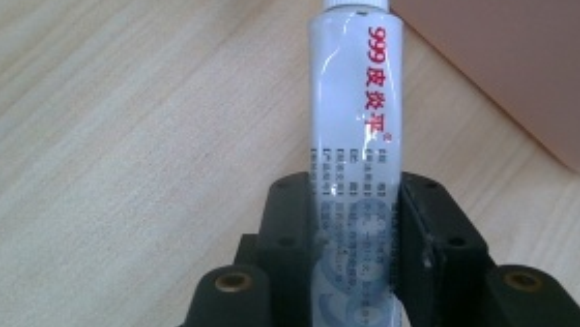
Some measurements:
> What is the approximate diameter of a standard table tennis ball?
A standard table tennis ball is approximately 40 millimetres in diameter.
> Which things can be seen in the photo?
The photo shows a white tube with red and dark printing, a black gripper, a light wood-grain surface and part of a flat pinkish-brown object.
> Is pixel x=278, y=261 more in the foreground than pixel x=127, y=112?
yes
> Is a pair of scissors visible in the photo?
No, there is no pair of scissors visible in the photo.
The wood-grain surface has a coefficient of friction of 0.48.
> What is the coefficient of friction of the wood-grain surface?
It is 0.48.
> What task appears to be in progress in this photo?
A gripper appears to be grasping a tube, possibly in order to pick it up or put it down.
